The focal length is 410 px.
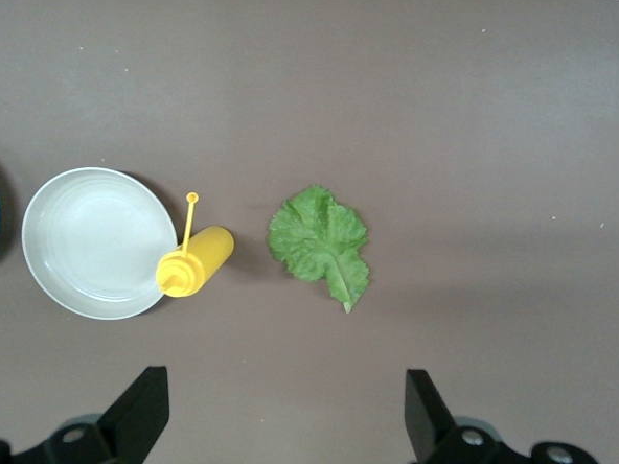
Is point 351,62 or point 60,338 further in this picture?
point 60,338

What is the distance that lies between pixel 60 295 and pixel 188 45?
1.182 feet

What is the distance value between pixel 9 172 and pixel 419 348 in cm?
58.8

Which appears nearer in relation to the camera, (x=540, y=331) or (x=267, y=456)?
(x=540, y=331)

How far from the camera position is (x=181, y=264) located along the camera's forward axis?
0.386 meters

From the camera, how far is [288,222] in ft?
1.698

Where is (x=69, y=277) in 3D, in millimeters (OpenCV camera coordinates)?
(-318, 60, 539)

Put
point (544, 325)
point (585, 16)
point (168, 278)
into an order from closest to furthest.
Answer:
point (168, 278) → point (585, 16) → point (544, 325)

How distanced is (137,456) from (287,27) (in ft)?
1.547

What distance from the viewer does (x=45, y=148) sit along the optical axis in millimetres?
515

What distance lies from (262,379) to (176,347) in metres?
0.129

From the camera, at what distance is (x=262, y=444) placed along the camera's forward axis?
0.591 m

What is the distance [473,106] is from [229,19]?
31.1cm

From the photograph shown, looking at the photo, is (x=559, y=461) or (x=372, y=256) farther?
(x=372, y=256)

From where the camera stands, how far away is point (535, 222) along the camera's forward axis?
20.23 inches

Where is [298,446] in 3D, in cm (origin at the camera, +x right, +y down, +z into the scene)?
(-1.6, 31.5, 59.0)

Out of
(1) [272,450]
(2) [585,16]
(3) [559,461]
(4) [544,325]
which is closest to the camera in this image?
(3) [559,461]

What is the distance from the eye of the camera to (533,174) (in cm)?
50.2

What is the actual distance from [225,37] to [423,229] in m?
0.340

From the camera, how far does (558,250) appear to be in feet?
1.707

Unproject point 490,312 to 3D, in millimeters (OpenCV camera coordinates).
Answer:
(245, 110, 540)

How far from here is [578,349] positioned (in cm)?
54.6

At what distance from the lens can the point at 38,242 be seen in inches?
20.53
